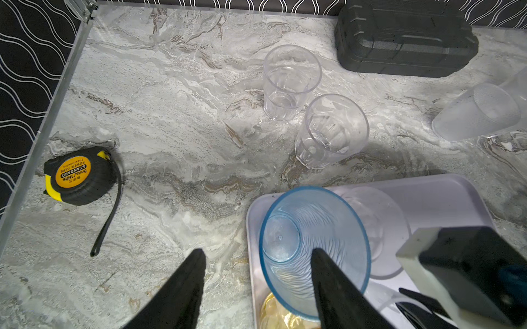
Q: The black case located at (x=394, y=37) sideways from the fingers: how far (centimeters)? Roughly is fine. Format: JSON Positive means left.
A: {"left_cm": -24}
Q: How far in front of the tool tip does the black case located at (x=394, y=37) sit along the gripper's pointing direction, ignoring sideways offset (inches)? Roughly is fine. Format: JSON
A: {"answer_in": 13}
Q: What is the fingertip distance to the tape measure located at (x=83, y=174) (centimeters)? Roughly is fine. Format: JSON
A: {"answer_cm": 27}
